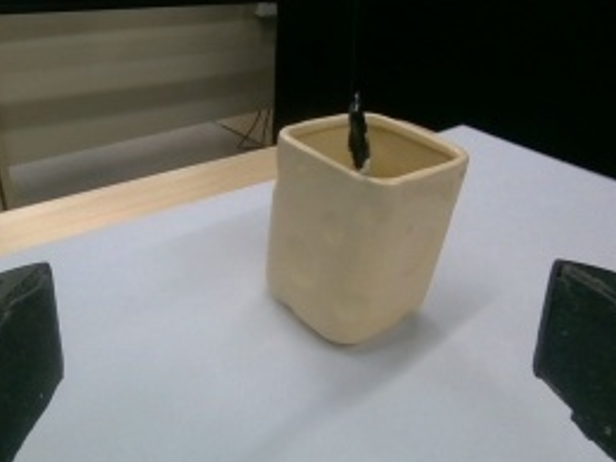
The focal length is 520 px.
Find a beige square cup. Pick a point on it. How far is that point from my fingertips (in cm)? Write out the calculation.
Where the fingertips would meet: pixel (288, 283), depth ~ 11.4 cm
Beige square cup: pixel (361, 221), depth ~ 24.6 cm
Forward = object depth - fingertip depth = 24.6 - 11.4 = 13.2 cm
Right of the fingertips ~ 4.6 cm
Down from the fingertips ~ -2.1 cm
Total distance = sqrt(forward**2 + right**2 + down**2) = sqrt(13.2**2 + 4.6**2 + (-2.1)**2) = 14.1 cm
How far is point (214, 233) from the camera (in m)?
0.391
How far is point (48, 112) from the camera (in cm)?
143.0
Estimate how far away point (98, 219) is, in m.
0.439
